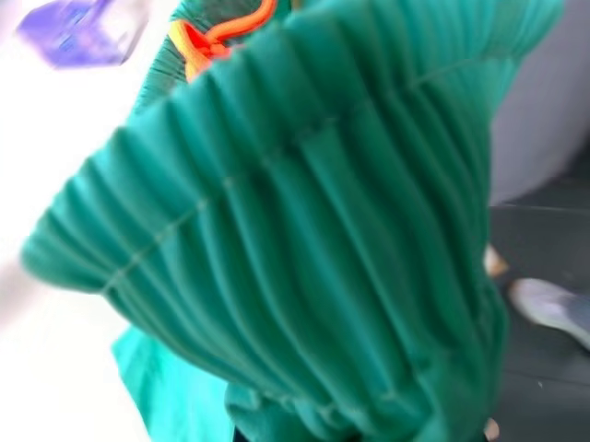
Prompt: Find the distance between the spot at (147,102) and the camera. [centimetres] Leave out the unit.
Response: 15.7

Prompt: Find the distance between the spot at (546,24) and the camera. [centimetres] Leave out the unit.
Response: 9.8

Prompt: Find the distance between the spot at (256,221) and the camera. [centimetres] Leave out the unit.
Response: 6.7

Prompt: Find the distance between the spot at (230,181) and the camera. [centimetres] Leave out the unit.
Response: 6.6

